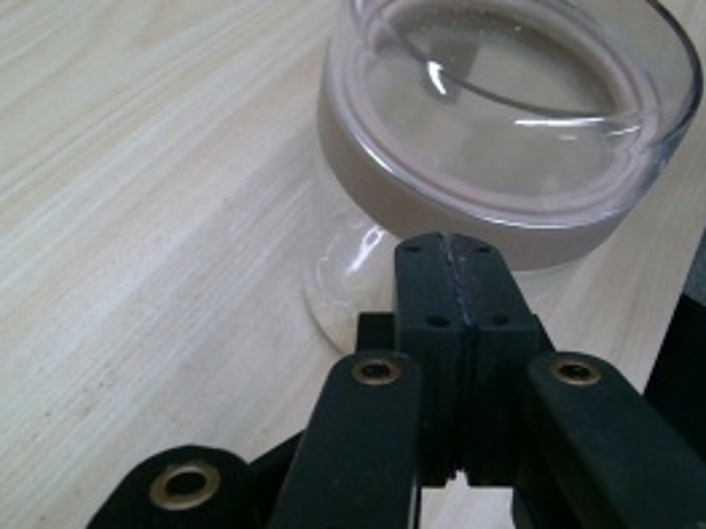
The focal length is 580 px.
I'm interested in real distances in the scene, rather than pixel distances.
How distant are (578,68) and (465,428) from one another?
4.22 inches

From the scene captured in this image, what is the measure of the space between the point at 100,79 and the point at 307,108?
0.267ft

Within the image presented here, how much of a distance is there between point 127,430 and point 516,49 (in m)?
0.152

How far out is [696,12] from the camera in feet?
1.082

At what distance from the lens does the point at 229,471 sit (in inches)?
2.47

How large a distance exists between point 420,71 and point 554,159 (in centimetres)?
3.3

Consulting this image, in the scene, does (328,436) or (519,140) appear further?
(519,140)

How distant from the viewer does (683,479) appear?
53 mm

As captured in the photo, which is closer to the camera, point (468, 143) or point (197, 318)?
point (468, 143)

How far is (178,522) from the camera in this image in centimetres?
5.6

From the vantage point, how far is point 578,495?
58 mm

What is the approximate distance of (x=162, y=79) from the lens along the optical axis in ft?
0.808

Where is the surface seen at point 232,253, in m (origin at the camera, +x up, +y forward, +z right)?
(0.004, 0.207, -0.042)

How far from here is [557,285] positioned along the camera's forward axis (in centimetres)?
21.7

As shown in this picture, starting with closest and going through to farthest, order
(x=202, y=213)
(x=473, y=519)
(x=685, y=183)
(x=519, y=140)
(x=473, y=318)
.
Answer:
(x=473, y=318) < (x=519, y=140) < (x=473, y=519) < (x=202, y=213) < (x=685, y=183)

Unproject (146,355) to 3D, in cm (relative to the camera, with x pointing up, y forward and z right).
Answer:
(-2.8, 18.5, -6.4)

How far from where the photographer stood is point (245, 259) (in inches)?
8.16

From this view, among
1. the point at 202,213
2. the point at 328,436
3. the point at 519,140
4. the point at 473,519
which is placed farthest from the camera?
the point at 202,213

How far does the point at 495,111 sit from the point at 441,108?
0.011 m

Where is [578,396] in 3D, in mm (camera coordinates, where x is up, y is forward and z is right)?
(-16, 67, 27)

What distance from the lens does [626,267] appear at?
0.741 feet

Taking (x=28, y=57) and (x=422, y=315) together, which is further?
(x=28, y=57)

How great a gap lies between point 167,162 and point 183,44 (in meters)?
0.065
